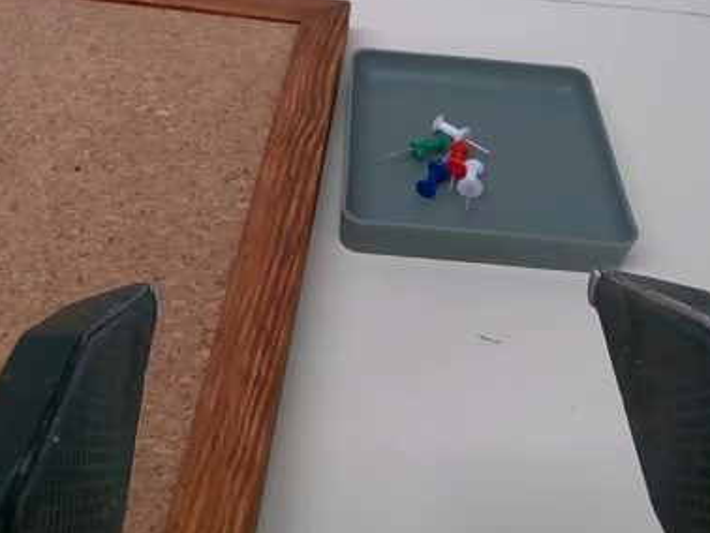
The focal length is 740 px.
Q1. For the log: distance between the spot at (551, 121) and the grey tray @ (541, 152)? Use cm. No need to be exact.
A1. 2

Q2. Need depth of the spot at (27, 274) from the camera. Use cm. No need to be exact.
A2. 19

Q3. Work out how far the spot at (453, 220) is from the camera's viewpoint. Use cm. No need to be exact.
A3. 23

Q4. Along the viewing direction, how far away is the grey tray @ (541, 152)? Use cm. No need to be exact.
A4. 25

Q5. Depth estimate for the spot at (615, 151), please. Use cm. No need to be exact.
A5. 27

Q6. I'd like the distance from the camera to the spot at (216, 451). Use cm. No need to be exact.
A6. 16

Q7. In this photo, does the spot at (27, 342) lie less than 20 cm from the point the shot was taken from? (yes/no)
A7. yes

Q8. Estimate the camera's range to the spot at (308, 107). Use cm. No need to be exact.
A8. 24

